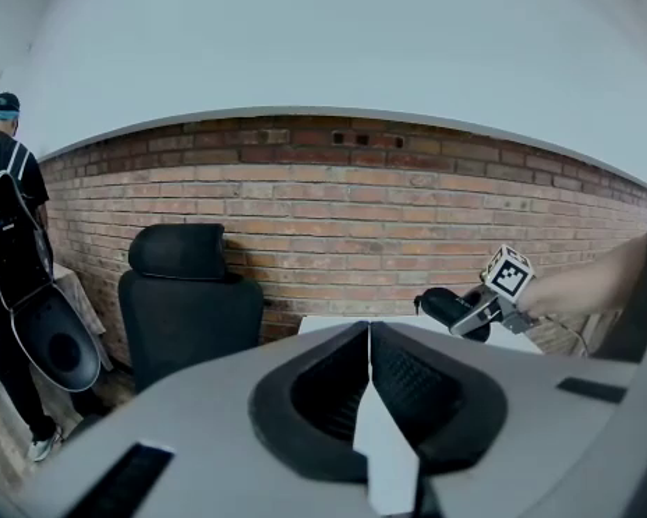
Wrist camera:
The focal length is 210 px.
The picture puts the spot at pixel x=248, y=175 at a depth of 0.66 metres.
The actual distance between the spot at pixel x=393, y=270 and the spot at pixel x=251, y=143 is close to 0.65 metres.
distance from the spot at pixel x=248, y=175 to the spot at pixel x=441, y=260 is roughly 0.74 metres
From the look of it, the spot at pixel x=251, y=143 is 0.62 metres from the camera.
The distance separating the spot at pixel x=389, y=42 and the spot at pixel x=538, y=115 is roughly 0.52 metres.
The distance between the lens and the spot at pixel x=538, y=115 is 0.34 metres.
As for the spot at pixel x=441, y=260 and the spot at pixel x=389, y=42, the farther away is the spot at pixel x=441, y=260.
